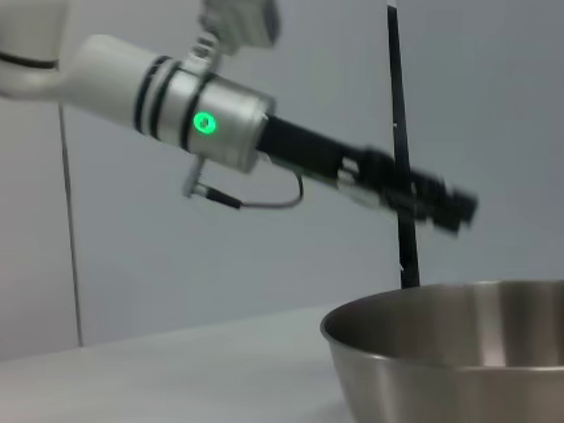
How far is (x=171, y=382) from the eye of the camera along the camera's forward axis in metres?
0.70

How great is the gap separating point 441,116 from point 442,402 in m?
0.60

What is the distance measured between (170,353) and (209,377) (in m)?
0.10

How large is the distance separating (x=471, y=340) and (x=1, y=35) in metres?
0.36

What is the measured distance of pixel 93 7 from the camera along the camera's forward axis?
0.83m

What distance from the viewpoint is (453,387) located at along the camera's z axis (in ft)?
1.17

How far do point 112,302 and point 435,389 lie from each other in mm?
562

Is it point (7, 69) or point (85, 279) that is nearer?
point (7, 69)

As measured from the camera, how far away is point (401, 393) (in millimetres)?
376

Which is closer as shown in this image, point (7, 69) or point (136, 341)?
point (7, 69)

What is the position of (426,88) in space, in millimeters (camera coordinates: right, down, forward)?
(170, -145, 936)

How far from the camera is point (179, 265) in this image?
2.927 ft

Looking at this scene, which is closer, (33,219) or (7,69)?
(7,69)

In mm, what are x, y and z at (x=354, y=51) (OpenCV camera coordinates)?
(88, -194, 964)

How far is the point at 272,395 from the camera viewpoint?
0.64m

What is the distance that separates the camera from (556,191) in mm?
770

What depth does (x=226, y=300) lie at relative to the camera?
3.015 feet
